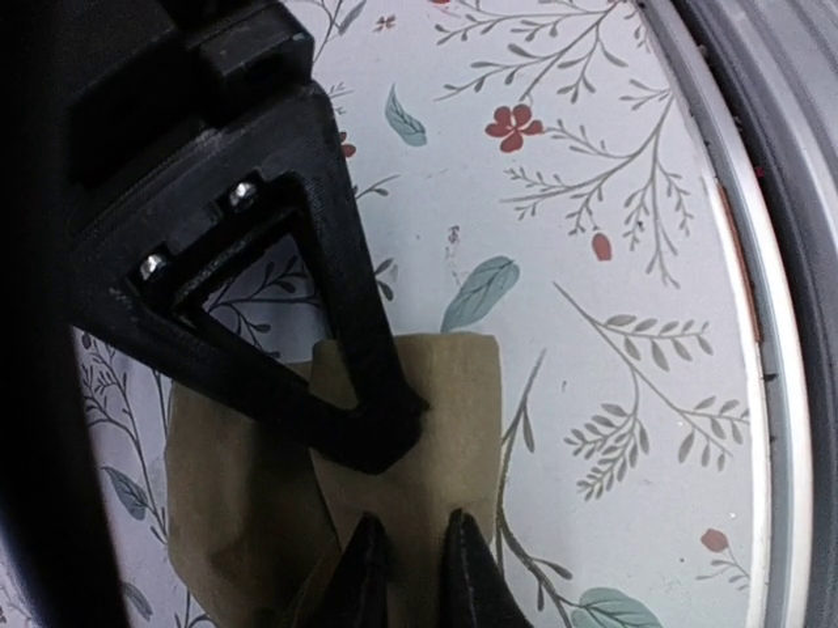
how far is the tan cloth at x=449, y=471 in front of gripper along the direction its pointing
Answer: Approximately 1.0 centimetres.
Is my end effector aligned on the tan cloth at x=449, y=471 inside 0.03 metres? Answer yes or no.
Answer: Yes.
